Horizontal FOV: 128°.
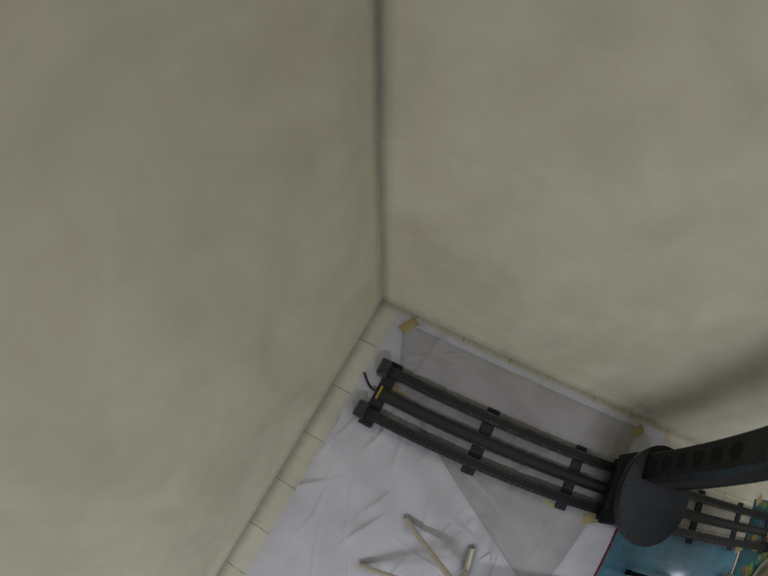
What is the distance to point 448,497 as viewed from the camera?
117.8 centimetres

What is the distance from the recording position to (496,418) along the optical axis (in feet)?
4.254

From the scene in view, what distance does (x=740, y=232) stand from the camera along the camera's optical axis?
0.450m

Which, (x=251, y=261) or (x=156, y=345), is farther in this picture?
(x=251, y=261)

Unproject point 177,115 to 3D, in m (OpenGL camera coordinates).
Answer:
(-0.232, 0.194, -0.305)

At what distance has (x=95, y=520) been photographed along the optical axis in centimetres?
34.3

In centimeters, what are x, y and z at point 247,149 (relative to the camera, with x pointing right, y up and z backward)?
(-19.5, 19.8, -43.9)

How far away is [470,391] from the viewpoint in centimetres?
138.7

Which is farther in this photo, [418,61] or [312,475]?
[312,475]

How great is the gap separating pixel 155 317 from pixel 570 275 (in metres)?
0.966

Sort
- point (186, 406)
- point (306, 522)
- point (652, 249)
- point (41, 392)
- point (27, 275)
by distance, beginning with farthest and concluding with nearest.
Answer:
point (306, 522)
point (652, 249)
point (186, 406)
point (41, 392)
point (27, 275)

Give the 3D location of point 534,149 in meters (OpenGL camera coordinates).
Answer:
(0.316, 0.290, -0.636)

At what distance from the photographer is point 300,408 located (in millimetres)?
1166

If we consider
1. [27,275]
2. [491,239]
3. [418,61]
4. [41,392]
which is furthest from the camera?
[491,239]

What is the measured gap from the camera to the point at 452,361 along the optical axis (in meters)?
1.452

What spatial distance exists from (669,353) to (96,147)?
143.3cm

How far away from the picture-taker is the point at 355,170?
2.590 feet

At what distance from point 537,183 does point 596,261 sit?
277 millimetres

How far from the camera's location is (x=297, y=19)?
0.379 m

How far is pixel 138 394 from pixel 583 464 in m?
1.599

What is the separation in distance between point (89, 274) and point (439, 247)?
952mm

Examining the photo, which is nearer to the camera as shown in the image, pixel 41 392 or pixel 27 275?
pixel 27 275

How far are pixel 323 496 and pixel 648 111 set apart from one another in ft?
5.044
